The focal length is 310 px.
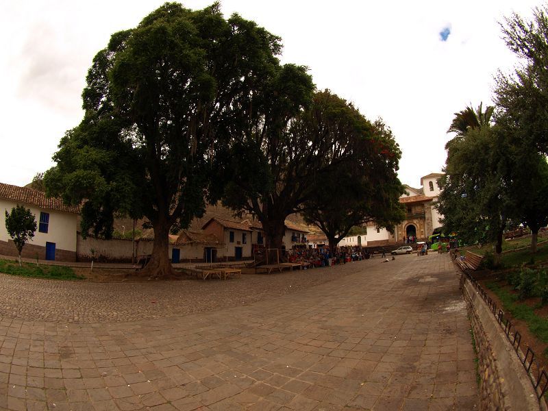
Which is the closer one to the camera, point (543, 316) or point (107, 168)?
point (543, 316)

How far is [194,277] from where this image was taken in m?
17.8

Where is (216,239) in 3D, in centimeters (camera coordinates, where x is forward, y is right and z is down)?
(3781, -706, 414)

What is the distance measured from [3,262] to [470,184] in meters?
20.8

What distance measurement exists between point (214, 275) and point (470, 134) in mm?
14267

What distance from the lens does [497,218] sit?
29.1 feet

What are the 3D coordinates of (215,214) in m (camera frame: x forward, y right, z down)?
(51.19, -9.68, 1.53)

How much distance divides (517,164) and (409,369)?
667 centimetres

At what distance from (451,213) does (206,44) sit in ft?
41.5

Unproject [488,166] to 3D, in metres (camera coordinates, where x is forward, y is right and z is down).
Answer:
(9.03, 6.24, -1.15)

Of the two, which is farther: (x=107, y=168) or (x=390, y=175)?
(x=390, y=175)

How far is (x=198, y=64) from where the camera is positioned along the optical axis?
13180 millimetres

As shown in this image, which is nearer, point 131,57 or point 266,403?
point 266,403

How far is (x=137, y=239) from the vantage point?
29703mm

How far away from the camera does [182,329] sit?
6.31 m

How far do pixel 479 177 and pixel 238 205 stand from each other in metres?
19.1

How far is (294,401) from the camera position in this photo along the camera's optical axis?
11.3ft

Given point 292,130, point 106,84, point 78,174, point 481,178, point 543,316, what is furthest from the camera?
point 292,130

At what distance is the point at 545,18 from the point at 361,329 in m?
8.04

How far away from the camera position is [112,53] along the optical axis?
666 inches

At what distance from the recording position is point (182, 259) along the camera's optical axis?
111 ft

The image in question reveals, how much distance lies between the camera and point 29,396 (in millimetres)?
3271

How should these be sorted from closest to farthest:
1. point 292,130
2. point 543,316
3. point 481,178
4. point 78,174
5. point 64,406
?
point 64,406 < point 543,316 < point 481,178 < point 78,174 < point 292,130
